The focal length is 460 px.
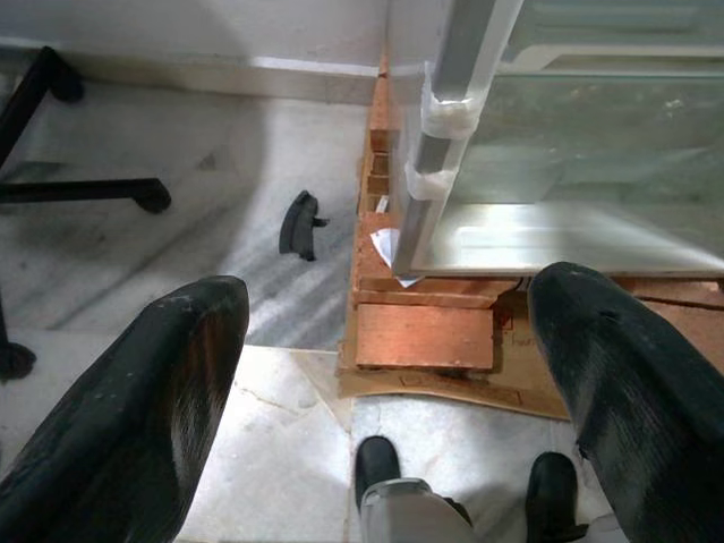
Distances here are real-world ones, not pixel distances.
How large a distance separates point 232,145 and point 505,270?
1.896ft

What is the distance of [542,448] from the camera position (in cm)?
68.2

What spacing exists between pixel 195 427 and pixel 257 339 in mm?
687

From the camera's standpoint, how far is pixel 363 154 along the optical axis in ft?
2.791

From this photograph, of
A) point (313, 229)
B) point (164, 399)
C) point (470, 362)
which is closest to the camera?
point (164, 399)

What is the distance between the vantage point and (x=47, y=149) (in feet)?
2.850

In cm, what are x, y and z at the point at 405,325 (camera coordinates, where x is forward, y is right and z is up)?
(67.5, 6.3, -8.0)

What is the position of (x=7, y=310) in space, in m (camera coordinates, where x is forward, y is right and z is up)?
(0.773, -0.593, -0.064)

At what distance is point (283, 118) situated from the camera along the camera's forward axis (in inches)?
34.63

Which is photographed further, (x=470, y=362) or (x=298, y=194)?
(x=298, y=194)

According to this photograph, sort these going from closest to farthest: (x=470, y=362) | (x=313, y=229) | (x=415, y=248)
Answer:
(x=415, y=248) → (x=470, y=362) → (x=313, y=229)

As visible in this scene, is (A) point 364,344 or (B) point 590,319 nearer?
(B) point 590,319

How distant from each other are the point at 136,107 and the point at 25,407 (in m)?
0.563

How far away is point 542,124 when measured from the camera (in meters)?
0.413

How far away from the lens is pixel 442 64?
227 mm

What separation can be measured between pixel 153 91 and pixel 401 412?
2.498 feet

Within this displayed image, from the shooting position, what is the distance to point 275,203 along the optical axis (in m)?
0.827

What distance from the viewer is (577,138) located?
1.429ft

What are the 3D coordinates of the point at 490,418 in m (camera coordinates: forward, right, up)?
(0.695, 0.194, -0.223)

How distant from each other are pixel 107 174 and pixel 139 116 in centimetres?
13.0

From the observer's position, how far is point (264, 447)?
68.3cm

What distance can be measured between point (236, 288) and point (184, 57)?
892 mm
